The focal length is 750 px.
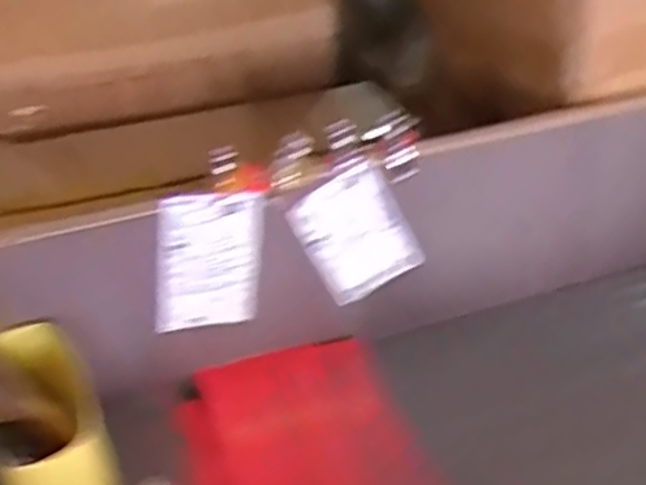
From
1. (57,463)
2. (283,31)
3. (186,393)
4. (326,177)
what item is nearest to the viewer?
(57,463)

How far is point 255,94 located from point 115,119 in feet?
0.67

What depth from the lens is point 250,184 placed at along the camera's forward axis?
0.61 metres

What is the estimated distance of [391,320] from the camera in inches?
33.46

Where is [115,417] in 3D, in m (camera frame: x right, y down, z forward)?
(-0.190, 0.160, 0.685)

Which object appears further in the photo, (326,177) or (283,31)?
(283,31)

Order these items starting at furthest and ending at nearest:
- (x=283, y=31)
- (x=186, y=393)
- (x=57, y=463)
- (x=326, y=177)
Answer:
(x=283, y=31) > (x=186, y=393) > (x=326, y=177) > (x=57, y=463)

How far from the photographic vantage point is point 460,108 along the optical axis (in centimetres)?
92.7

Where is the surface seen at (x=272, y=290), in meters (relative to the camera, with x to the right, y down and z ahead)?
(-0.045, 0.043, 0.674)

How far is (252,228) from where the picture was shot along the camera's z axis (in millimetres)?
631

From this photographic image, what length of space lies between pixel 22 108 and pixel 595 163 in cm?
78.0

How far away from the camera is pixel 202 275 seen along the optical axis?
0.64 m

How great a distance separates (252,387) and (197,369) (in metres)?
0.07

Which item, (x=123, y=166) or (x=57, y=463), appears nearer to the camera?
(x=57, y=463)

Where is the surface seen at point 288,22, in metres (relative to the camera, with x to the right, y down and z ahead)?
(-0.047, -0.297, 1.021)

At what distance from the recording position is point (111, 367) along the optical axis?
66.3 centimetres

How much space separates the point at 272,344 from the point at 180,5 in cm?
46.3

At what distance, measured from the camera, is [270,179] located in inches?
24.15

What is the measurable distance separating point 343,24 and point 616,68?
1.35 metres

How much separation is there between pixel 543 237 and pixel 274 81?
45.1cm

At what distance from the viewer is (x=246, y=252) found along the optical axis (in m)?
0.65

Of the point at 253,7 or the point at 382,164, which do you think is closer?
the point at 382,164

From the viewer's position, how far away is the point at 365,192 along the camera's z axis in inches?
25.51
